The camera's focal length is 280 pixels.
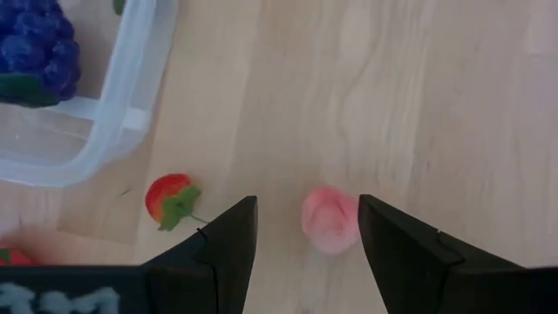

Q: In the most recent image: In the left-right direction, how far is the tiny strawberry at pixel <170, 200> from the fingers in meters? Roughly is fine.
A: 0.06 m left.
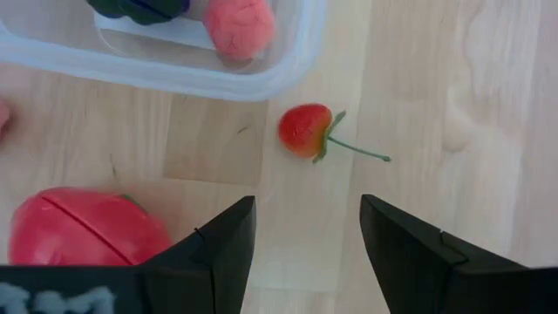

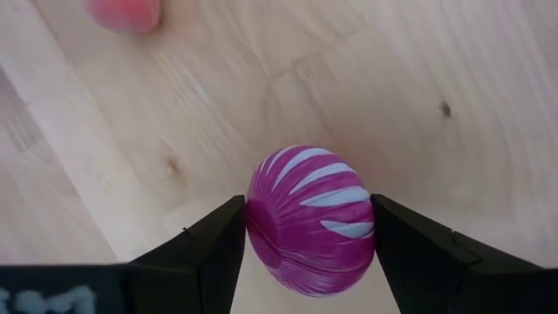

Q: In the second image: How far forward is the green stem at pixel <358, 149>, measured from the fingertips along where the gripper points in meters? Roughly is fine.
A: 0.04 m.
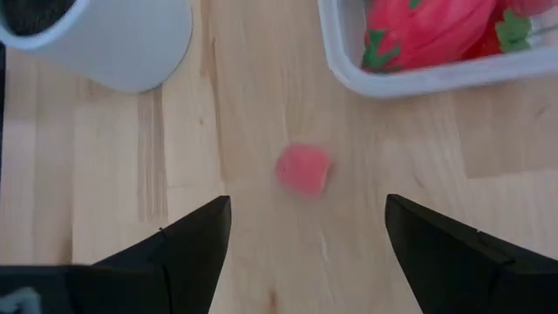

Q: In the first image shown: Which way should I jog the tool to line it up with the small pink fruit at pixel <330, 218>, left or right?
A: Right.
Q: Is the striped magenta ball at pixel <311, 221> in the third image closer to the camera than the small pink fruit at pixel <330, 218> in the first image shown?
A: Yes.
